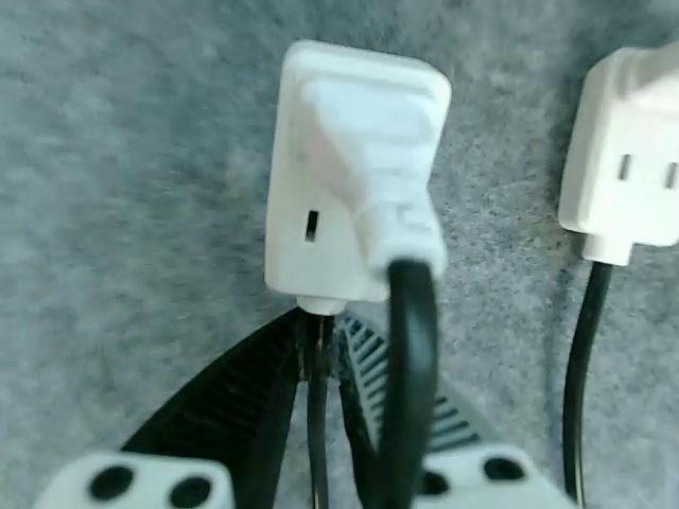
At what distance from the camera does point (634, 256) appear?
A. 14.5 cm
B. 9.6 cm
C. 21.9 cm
A

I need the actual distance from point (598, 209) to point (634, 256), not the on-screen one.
2.2 cm.

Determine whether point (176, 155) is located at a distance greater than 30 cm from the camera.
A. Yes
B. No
B

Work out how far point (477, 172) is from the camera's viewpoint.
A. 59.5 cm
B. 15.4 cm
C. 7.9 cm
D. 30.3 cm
B

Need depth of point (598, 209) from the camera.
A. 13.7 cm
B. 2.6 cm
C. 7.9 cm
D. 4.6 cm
A

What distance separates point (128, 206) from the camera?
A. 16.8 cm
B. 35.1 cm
A

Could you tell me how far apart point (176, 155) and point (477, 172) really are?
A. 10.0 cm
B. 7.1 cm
A

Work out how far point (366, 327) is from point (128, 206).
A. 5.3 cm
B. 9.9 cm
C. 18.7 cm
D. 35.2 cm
B

